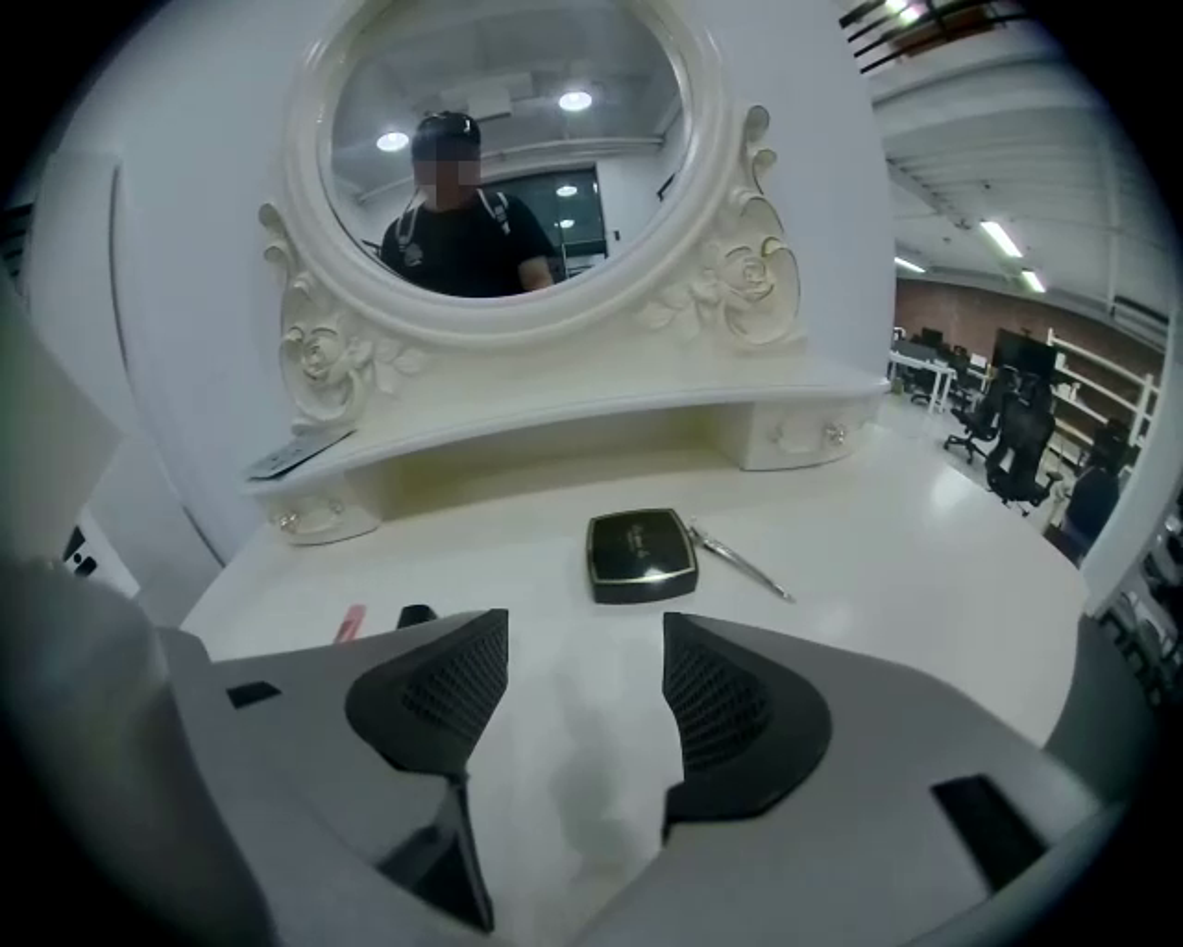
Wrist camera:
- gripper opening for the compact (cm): 6.7
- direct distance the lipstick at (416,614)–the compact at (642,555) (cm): 14.1
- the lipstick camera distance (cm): 14.2
